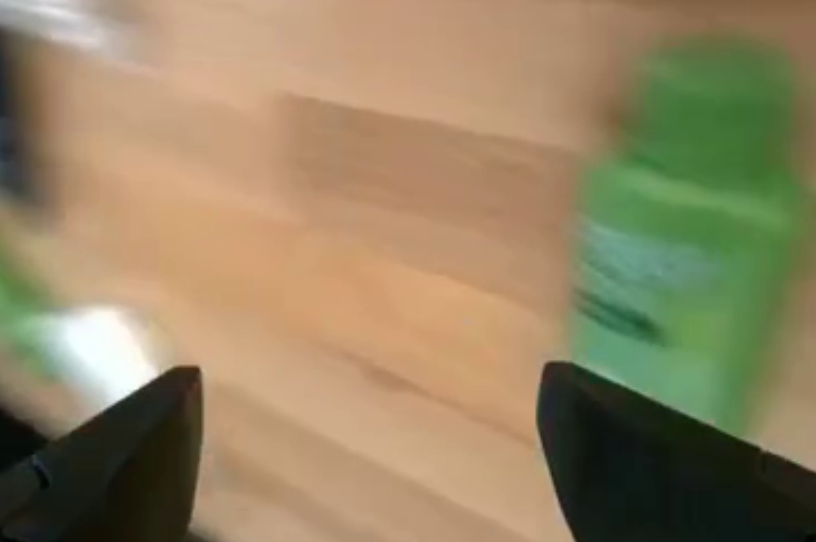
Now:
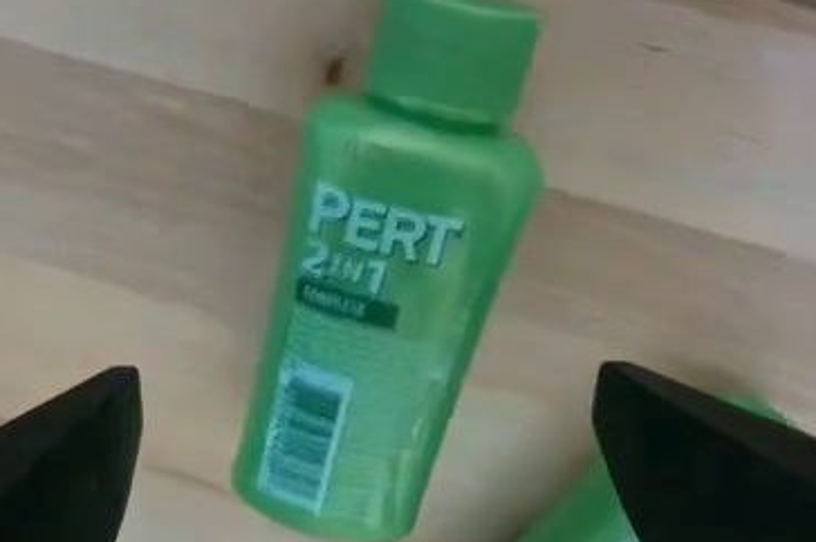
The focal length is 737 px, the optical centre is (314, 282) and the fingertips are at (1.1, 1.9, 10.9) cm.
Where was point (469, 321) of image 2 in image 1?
[740, 338]
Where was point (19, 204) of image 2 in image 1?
[404, 228]
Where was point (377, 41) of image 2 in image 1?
[646, 107]
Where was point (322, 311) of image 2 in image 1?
[601, 322]
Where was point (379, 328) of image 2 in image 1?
[647, 339]
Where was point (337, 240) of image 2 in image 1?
[610, 269]
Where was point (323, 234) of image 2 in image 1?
[599, 263]
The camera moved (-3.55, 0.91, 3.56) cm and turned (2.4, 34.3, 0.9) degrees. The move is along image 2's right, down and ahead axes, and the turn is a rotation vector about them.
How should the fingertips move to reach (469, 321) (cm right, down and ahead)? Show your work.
Same point in image 1: (740, 338)
Lens distortion: small
Corrected for the turn = (740, 338) rotated by (-2.4, -34.3, -0.9) degrees = (260, 358)
Shift in x = 260 - 469 = -209 px
Pixels from centre = 260 - 314 = -54 px
Depth = (focal length · move right - pixels from centre · move ahead) / shift = (737 · (-3.55) - (-54) · 3.56) / (-209) = (-2616.35 - (-192.24)) / (-209) = -2424.11 / (-209) = 11.6 cm
Right of the camera = (x - centre x) · depth / focal length = (469 - 314) · 11.6 / 737 = 2.4 cm
Down from the camera = (y - centre y) · depth / focal length = (321 - 282) · 11.6 / 737 = 0.6 cm
From the fingertips = (right, down, depth) - fingertips = (2.4, 0.6, 11.6) - (1.1, 1.9, 10.9) = (1.3, -1.3, 0.7) cm
Between the fingers? maybe
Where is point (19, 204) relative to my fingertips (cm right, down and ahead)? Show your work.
Same point in image 1: (404, 228)
Lens distortion: small
Corrected for the turn = (404, 228) rotated by (-2.4, -34.3, -0.9) degrees = (-67, 258)
Shift in x = -67 - 19 = -86 px
Pixels from centre = -67 - 314 = -381 px
Depth = (focal length · move right - pixels from centre · move ahead) / shift = (737 · (-3.55) - (-381) · 3.56) / (-86) = (-2616.35 - (-1356.36)) / (-86) = -1259.99 / (-86) = 14.7 cm
Right of the camera = (x - centre x) · depth / focal length = (19 - 314) · 14.7 / 737 = -5.9 cm
Down from the camera = (y - centre y) · depth / focal length = (204 - 282) · 14.7 / 737 = -1.6 cm
From the fingertips = (right, down, depth) - fingertips = (-5.9, -1.6, 14.7) - (1.1, 1.9, 10.9) = (-7.0, -3.5, 3.8) cm
Between the fingers? no
